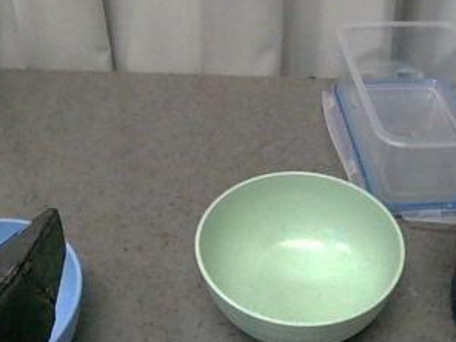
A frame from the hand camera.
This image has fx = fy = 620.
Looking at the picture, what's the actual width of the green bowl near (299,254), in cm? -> 13.5 centimetres.
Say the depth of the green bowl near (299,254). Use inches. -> 17.7 inches.
